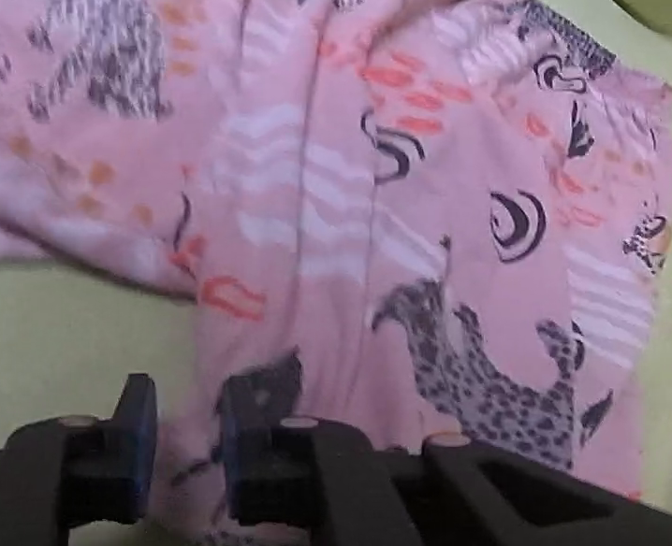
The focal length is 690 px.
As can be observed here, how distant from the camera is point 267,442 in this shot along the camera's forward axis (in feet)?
0.347

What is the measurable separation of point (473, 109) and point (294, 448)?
0.227 m

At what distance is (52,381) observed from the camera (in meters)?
0.192

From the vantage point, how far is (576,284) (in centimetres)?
28.9

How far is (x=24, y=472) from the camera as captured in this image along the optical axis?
0.078 m

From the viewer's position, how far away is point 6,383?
0.609 ft

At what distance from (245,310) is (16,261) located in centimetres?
7.4

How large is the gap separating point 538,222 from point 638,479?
0.389 ft

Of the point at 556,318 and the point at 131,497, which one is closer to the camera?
the point at 131,497

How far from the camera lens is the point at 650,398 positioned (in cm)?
30.9

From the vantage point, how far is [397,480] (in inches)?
3.55

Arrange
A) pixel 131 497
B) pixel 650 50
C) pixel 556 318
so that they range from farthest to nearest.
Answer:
pixel 650 50, pixel 556 318, pixel 131 497

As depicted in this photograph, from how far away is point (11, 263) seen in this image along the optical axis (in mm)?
205

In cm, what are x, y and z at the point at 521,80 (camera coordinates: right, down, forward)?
(9.5, -9.3, 33.5)

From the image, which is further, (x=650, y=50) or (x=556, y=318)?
(x=650, y=50)

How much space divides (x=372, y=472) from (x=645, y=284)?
272mm

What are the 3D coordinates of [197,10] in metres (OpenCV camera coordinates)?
(-0.051, -0.100, 0.252)
